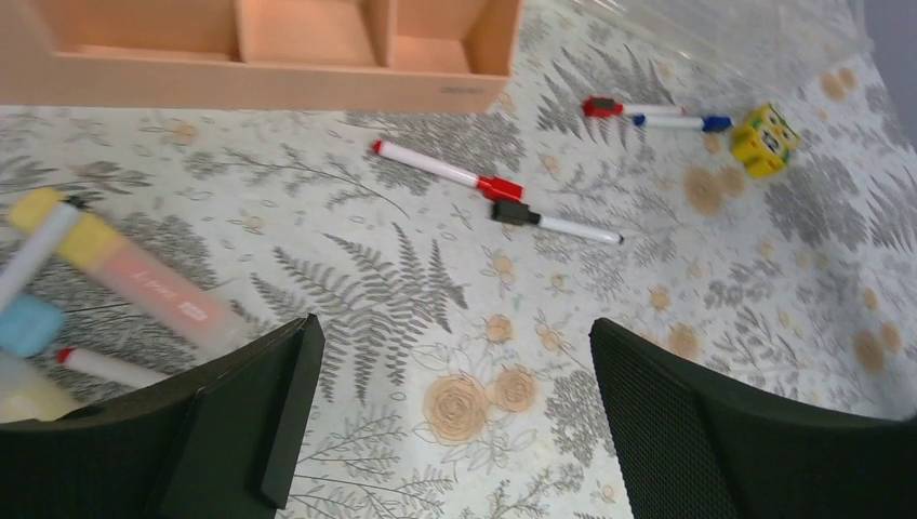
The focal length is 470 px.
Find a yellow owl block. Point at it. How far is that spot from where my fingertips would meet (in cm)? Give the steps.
Where the fingertips would meet: pixel (453, 323), depth ~ 14.9 cm
Yellow owl block: pixel (766, 141), depth ~ 42.6 cm
Forward = object depth - fingertip depth = 42.6 - 14.9 = 27.7 cm
Right of the fingertips ~ 28.5 cm
Down from the fingertips ~ -13.3 cm
Total distance = sqrt(forward**2 + right**2 + down**2) = sqrt(27.7**2 + 28.5**2 + (-13.3)**2) = 41.9 cm
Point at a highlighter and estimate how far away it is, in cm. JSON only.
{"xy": [93, 248], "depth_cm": 21.9}
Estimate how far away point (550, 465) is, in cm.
28.9
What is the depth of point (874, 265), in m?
0.46
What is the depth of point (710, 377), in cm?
9.3
